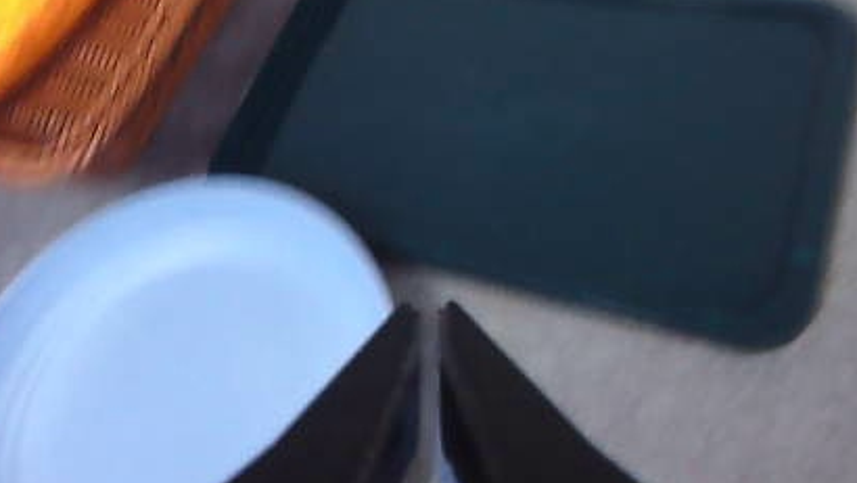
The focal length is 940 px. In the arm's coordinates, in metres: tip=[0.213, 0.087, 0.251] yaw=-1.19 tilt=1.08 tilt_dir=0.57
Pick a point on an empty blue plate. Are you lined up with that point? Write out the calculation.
Empty blue plate: pixel (159, 371)
Where the gripper would land if lowered straight down: below the picture
Offset right in the picture ≈ -0.188 m
Offset up in the picture ≈ 0.106 m
Picture right, in the arm's axes = (cos(yaw), sin(yaw)) = (cos(-1.19), sin(-1.19)) = (0.372, -0.928)
Picture up, in the arm's axes = (-sin(yaw), cos(yaw)) = (0.928, 0.372)
Move = offset right × picture right + offset up × picture up = -0.188 × (0.372, -0.928) + 0.106 × (0.928, 0.372) = (0.028, 0.214) m
Goal = tip + move = (0.213, 0.087) + (0.028, 0.214) = (0.241, 0.301) m
Length of the move = √(0.028² + 0.214²) = 0.216 m
Lined up (within 0.02 m)? 0.216 ≥ 0.02, so no
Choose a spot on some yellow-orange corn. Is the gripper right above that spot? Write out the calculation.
Yellow-orange corn: pixel (26, 3)
Where the gripper would land if lowered straight down: below the picture
Offset right in the picture ≈ -0.272 m
Offset up in the picture ≈ 0.292 m
Picture right, in the arm's axes = (cos(yaw), sin(yaw)) = (cos(-1.19), sin(-1.19)) = (0.372, -0.928)
Picture up, in the arm's axes = (-sin(yaw), cos(yaw)) = (0.928, 0.372)
Move = offset right × picture right + offset up × picture up = -0.272 × (0.372, -0.928) + 0.292 × (0.928, 0.372) = (0.170, 0.361) m
Goal = tip + move = (0.213, 0.087) + (0.170, 0.361) = (0.383, 0.448) m
Length of the move = √(0.170² + 0.361²) = 0.399 m
Lined up (within 0.02 m)? 0.399 ≥ 0.02, so no
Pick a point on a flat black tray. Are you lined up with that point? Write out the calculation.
Flat black tray: pixel (552, 139)
Where the gripper would land if lowered straight down: below the picture
Offset right in the picture ≈ -0.015 m
Offset up in the picture ≈ 0.188 m
Picture right, in the arm's axes = (cos(yaw), sin(yaw)) = (cos(-1.19), sin(-1.19)) = (0.372, -0.928)
Picture up, in the arm's axes = (-sin(yaw), cos(yaw)) = (0.928, 0.372)
Move = offset right × picture right + offset up × picture up = -0.015 × (0.372, -0.928) + 0.188 × (0.928, 0.372) = (0.169, 0.084) m
Goal = tip + move = (0.213, 0.087) + (0.169, 0.084) = (0.382, 0.171) m
Length of the move = √(0.169² + 0.084²) = 0.189 m
Lined up (within 0.02 m)? 0.189 ≥ 0.02, so no
